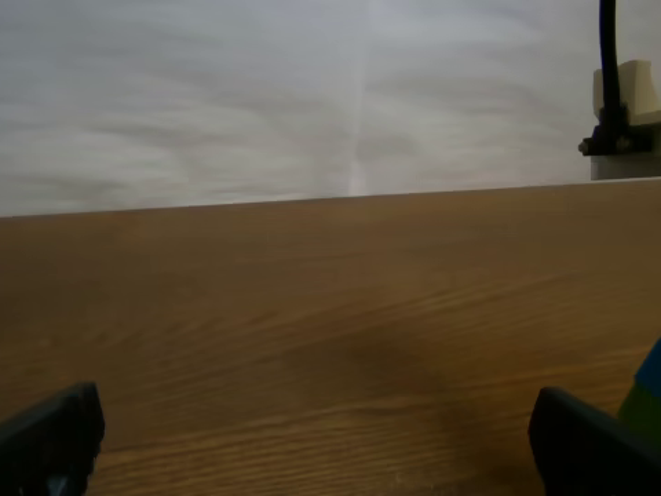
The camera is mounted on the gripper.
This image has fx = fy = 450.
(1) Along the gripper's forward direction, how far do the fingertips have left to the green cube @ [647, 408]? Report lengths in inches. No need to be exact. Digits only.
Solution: 4
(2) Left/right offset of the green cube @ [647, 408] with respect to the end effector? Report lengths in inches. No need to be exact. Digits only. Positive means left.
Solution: -7
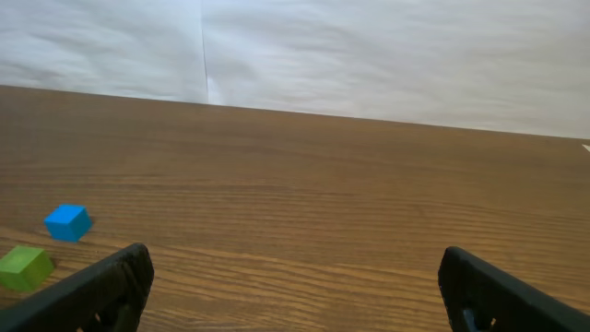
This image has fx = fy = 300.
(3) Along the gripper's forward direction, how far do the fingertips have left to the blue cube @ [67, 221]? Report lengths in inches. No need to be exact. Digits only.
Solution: 6
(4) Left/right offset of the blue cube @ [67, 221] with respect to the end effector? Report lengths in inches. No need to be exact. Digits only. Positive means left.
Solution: +9
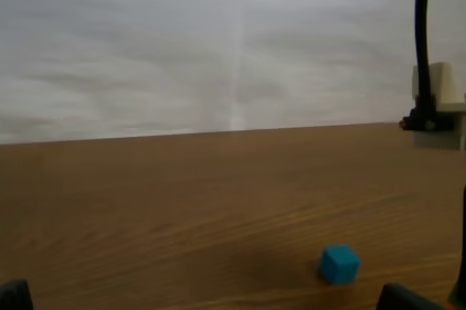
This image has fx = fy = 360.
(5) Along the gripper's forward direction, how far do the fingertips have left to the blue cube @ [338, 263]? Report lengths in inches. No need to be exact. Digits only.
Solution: 8
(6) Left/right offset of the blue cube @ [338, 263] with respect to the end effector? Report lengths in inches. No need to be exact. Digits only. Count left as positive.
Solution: -5
